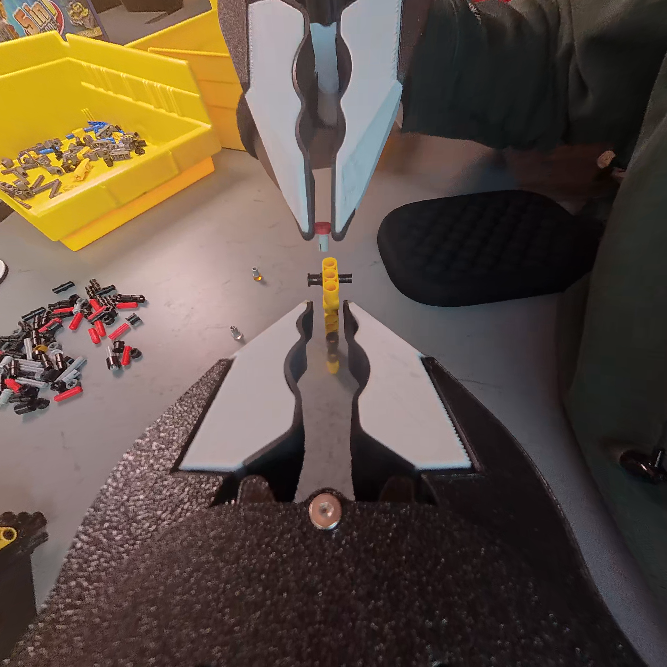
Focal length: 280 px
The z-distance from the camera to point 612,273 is 16.2 cm.
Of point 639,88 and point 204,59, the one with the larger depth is point 204,59.
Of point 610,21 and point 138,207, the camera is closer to point 610,21.
